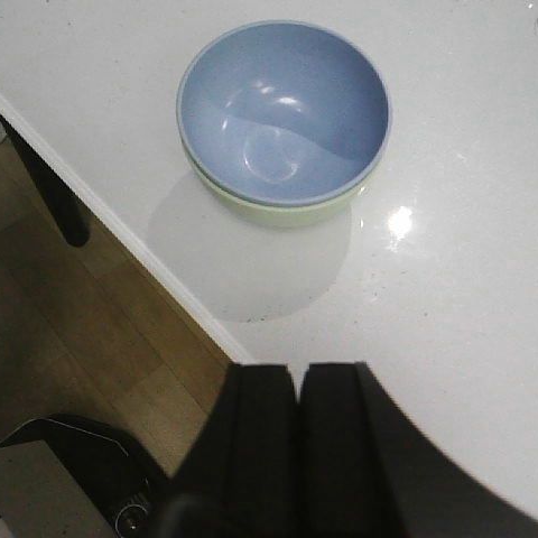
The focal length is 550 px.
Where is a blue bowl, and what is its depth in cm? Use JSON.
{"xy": [283, 105], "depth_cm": 40.7}
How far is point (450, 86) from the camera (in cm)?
46.1
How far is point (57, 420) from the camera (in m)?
1.024
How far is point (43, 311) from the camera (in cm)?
114.0
